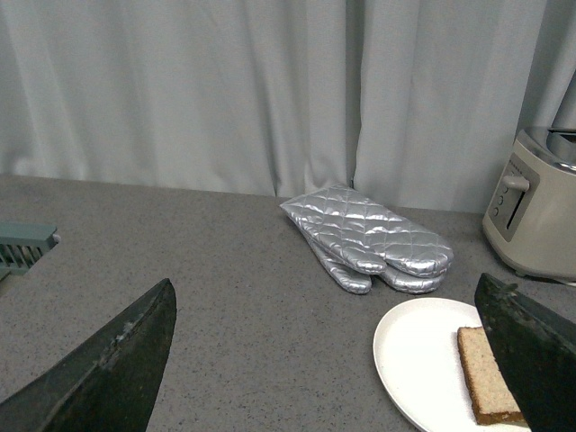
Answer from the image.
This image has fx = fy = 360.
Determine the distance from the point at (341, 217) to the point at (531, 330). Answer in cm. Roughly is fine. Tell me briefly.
~53 centimetres

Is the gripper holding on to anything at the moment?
No, the gripper's fingers are open and nothing is held between them.

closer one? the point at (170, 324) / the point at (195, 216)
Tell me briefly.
Pretty sure it's the point at (170, 324).

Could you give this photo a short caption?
Toast on a plate beside silver oven mitts

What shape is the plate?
Round and flat

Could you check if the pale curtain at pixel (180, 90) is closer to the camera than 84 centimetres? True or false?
True.

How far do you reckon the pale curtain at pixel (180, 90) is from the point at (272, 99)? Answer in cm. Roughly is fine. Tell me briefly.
Just about 16 centimetres.

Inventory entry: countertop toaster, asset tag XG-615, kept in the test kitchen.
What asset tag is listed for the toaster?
The toaster's asset tag is XG-615.

